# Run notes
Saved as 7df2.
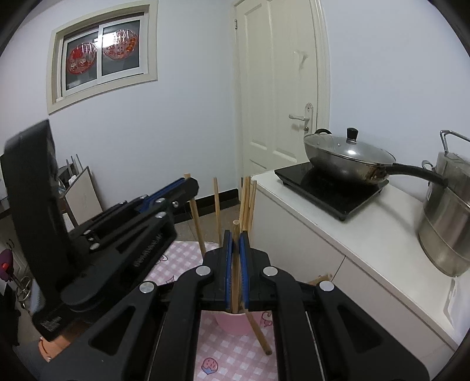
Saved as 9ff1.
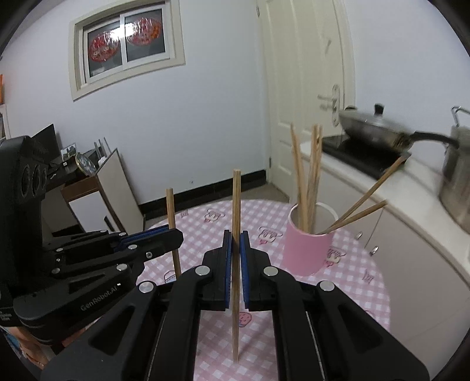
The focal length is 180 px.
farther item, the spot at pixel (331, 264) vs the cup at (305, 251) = spot at pixel (331, 264)
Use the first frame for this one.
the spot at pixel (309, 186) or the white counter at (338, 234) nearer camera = white counter at (338, 234)
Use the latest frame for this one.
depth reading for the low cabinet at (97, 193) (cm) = 82
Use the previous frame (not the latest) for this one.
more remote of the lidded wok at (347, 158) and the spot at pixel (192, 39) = spot at pixel (192, 39)
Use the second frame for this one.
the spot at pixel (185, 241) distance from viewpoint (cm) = 38
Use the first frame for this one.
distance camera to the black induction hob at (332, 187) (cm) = 45
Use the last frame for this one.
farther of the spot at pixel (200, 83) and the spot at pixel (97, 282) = spot at pixel (200, 83)
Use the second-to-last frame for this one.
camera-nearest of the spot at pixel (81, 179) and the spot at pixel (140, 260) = spot at pixel (140, 260)
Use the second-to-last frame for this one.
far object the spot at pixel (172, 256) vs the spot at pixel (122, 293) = spot at pixel (172, 256)
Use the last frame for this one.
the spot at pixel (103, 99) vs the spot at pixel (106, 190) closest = spot at pixel (106, 190)
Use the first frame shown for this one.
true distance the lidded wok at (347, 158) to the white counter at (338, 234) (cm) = 18
